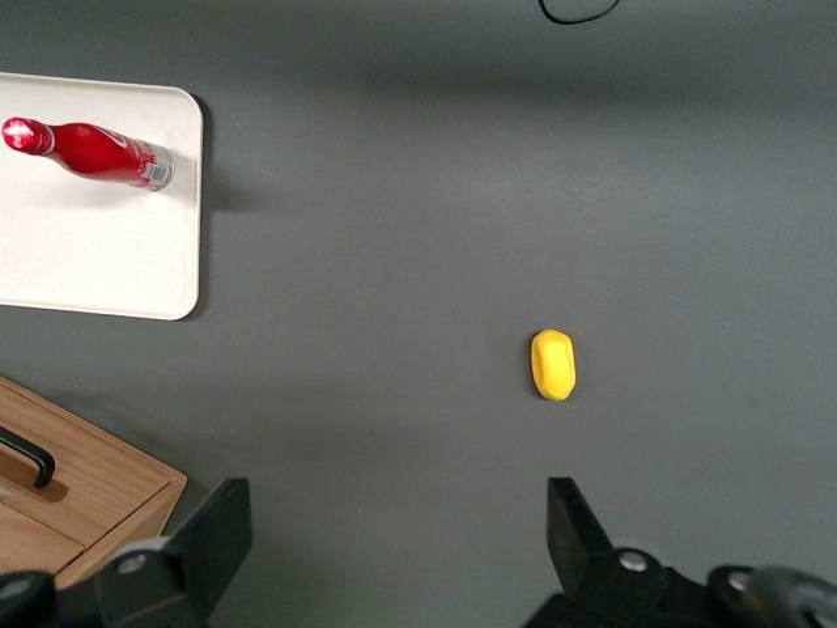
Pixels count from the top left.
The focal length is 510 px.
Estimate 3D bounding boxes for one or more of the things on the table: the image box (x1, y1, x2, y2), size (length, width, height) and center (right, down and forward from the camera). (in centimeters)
- yellow plastic object: [531, 330, 575, 400], [7.4, 4.4, 4.7], [15.3, 5.6, 58.1] cm

